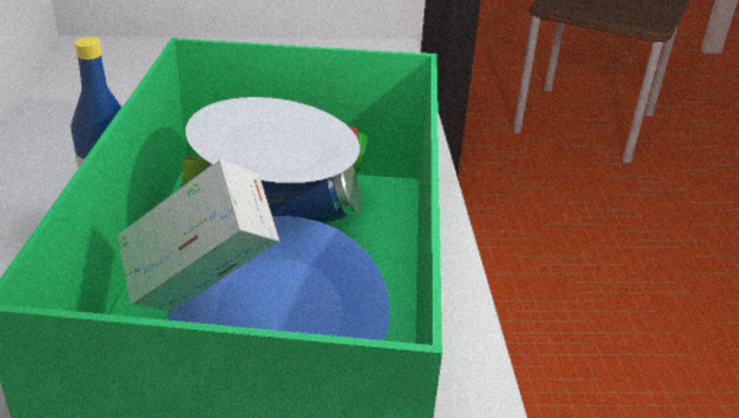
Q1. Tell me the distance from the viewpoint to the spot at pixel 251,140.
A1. 1006 mm.

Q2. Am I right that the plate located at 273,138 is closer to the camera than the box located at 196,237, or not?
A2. No.

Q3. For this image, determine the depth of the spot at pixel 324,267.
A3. 941 mm.

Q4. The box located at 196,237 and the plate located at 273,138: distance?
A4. 264 mm.

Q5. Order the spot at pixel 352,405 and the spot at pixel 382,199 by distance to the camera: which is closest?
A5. The spot at pixel 352,405.

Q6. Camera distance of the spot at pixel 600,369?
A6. 1859 mm.

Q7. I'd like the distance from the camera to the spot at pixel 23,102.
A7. 1410 mm.

